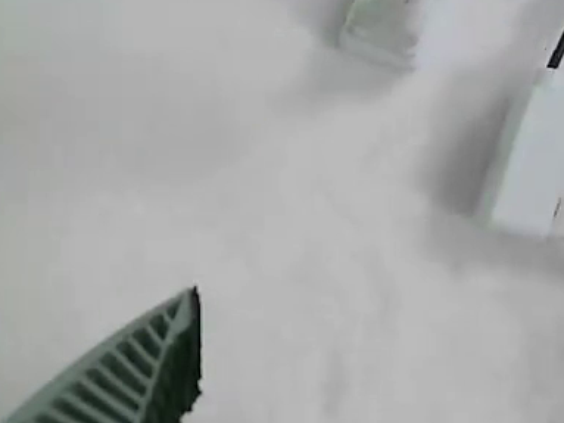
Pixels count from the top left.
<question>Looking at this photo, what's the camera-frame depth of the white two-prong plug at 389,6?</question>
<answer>19.7 centimetres</answer>
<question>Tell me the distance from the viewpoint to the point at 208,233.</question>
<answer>25.6 centimetres</answer>
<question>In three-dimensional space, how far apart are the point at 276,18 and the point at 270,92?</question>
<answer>2.7 centimetres</answer>
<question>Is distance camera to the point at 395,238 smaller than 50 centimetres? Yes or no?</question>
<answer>yes</answer>
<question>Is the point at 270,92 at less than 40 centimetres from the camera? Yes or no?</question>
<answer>yes</answer>
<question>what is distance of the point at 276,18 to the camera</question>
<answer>24.6 centimetres</answer>
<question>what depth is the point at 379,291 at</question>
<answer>25.5 centimetres</answer>
